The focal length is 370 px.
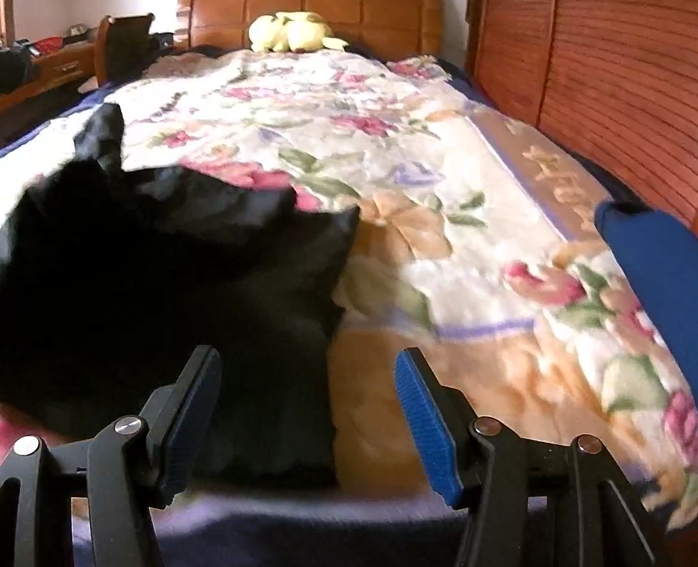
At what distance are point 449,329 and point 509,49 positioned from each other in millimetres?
1306

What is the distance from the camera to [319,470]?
16.1 cm

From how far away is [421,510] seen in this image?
0.513 ft

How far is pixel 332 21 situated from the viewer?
151.1cm

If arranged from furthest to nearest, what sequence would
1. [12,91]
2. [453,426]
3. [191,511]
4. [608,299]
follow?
[12,91] > [608,299] > [191,511] > [453,426]

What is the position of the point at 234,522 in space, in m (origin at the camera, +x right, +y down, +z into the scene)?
(-0.049, 0.113, 0.139)

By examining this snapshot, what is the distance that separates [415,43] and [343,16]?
15.74 inches

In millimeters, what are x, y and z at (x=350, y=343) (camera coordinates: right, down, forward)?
(2, 41, 250)

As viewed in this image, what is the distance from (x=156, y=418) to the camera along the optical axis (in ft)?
0.236

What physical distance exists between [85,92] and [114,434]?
199.3 cm

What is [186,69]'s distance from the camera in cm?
134.9

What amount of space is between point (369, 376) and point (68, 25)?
103.51 inches

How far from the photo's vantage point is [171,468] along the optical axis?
63 mm

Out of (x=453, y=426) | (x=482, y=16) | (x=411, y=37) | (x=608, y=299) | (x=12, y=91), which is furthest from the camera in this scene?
(x=411, y=37)

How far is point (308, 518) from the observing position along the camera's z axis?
0.484 feet

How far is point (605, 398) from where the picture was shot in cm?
20.8

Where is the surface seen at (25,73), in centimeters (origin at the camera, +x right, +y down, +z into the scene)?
(-135.1, -88.4, 89.6)

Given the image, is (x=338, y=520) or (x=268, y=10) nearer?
(x=338, y=520)

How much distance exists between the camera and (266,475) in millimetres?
156

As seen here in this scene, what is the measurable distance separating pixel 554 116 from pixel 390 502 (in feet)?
3.506

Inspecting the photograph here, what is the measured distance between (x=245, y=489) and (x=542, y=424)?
179 millimetres

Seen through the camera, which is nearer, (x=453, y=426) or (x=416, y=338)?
(x=453, y=426)

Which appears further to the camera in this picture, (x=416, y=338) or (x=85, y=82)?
(x=85, y=82)
